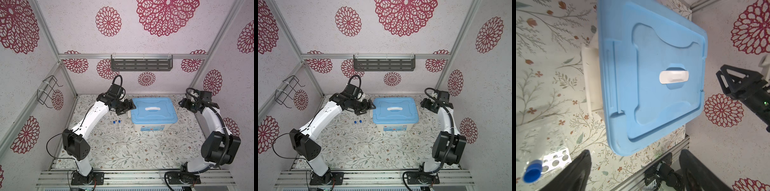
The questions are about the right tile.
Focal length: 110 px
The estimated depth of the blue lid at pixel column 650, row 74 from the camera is 19.2 cm.
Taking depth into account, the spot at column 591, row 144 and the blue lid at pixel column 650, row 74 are 26.9 cm apart.
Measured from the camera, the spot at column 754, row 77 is 29.6 cm away.
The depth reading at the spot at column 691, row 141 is 75.3 cm.
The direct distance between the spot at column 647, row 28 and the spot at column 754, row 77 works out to 31.3 cm.
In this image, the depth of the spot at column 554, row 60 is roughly 23.5 cm.
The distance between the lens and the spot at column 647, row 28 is 17.5 cm.
